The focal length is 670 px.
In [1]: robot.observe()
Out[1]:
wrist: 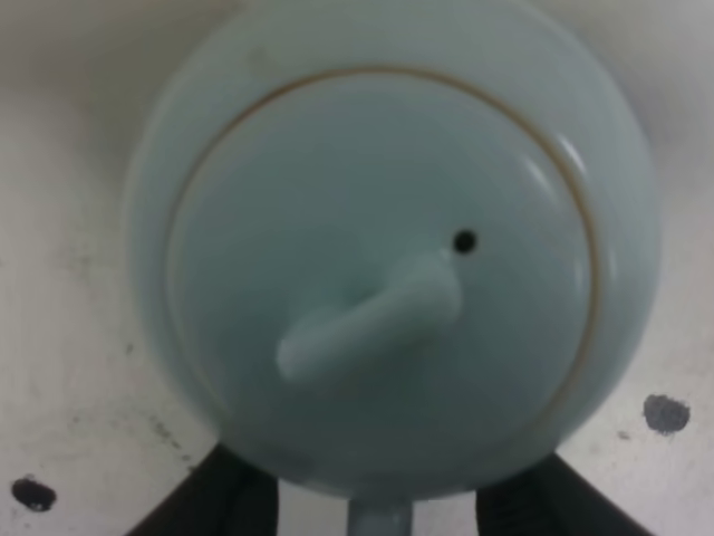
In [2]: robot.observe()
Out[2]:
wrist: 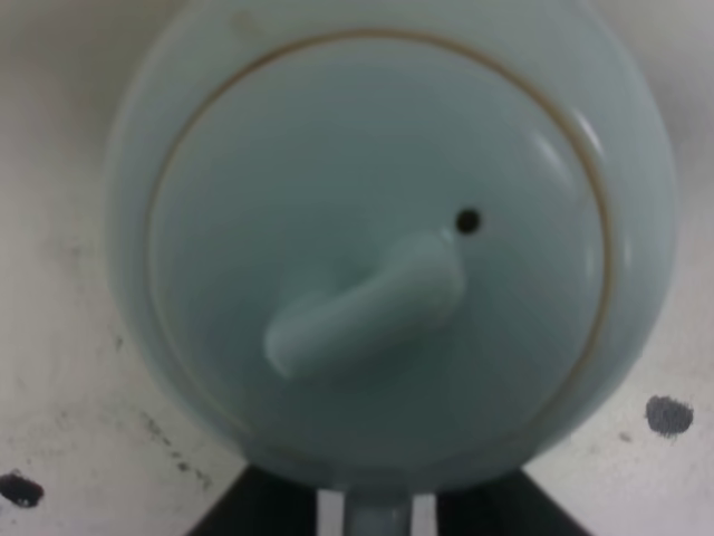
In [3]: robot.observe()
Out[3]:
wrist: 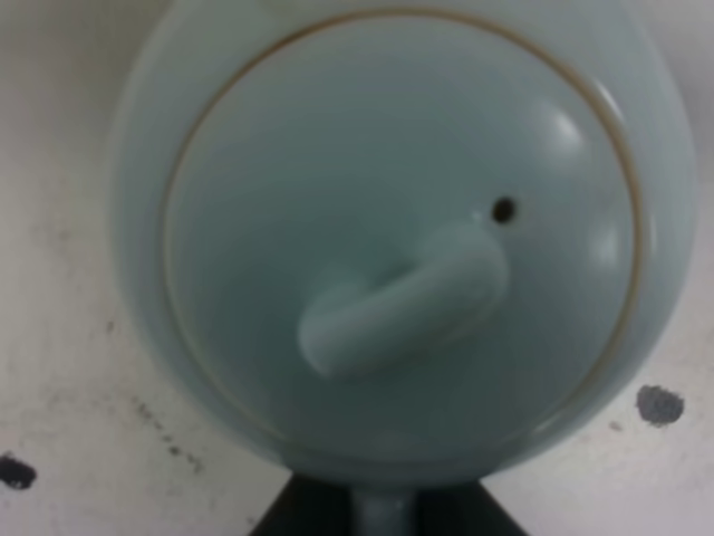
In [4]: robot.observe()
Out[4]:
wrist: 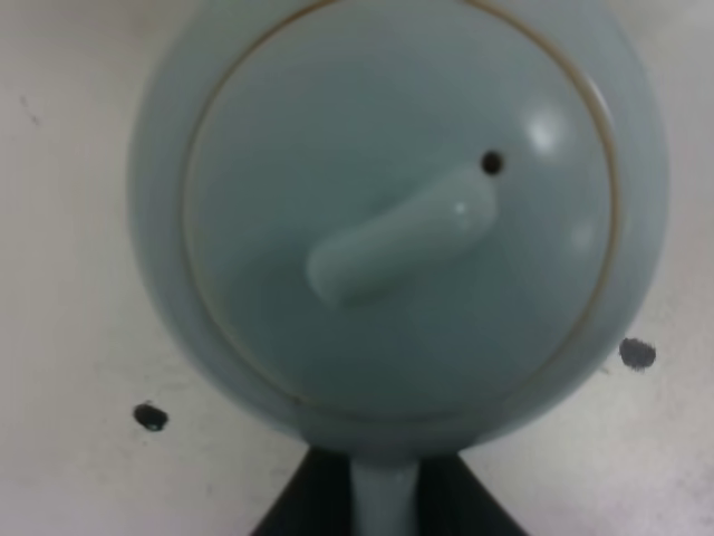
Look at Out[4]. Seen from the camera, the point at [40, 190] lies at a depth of 0.21 m.
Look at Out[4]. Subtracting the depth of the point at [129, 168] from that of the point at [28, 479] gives 0.04 m.
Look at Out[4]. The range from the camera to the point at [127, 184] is 0.20 m.
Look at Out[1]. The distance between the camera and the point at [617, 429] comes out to 0.16 m.
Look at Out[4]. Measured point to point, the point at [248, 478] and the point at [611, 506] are 0.12 m apart.
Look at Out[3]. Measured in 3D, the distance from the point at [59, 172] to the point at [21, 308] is 0.03 m.
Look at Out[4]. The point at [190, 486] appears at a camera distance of 0.23 m.
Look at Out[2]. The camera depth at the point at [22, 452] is 0.17 m.
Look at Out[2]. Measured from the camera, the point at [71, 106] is 0.14 m away.
